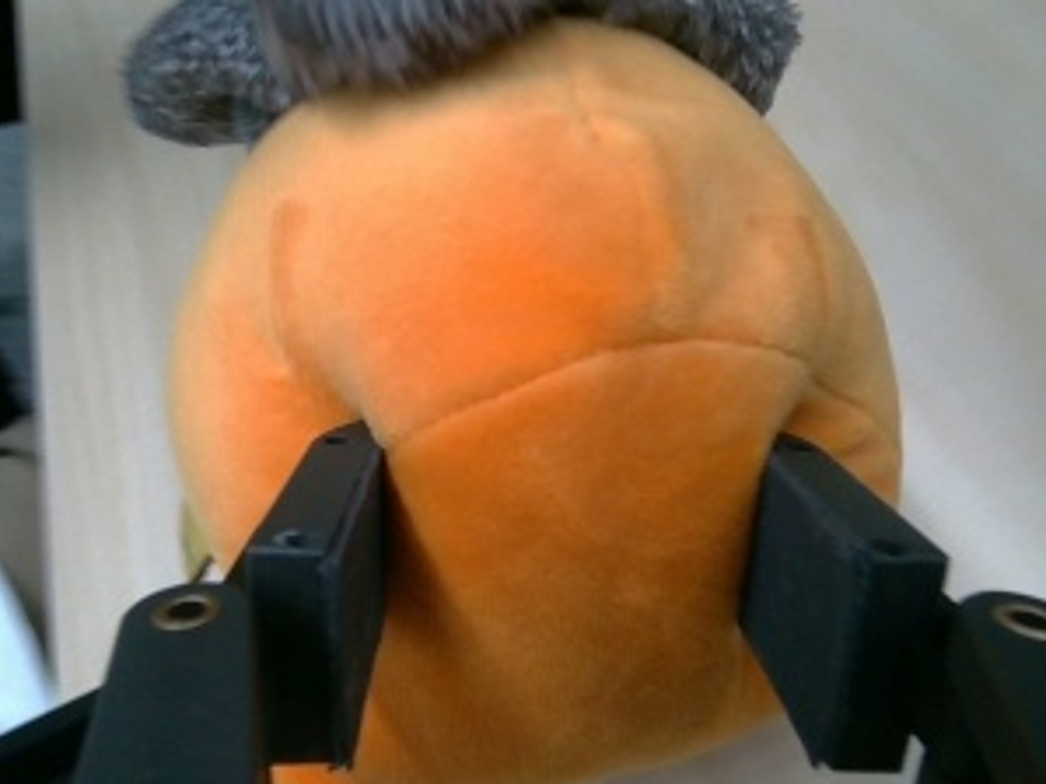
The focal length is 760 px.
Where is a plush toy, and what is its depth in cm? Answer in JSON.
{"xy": [547, 351], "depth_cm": 8.1}
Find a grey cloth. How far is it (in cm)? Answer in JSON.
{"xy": [442, 43], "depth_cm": 9.1}
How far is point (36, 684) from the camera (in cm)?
25.7
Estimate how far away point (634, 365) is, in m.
0.081
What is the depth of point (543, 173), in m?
0.084
